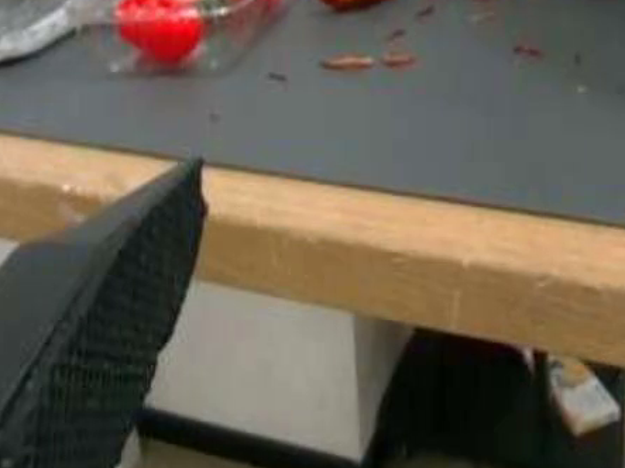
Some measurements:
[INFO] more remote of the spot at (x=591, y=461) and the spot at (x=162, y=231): The spot at (x=591, y=461)
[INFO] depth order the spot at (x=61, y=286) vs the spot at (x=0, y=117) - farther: The spot at (x=0, y=117)
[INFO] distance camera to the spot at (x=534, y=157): 28 centimeters
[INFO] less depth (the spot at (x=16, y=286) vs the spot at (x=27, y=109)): The spot at (x=16, y=286)
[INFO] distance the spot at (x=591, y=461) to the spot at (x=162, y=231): 118 centimeters
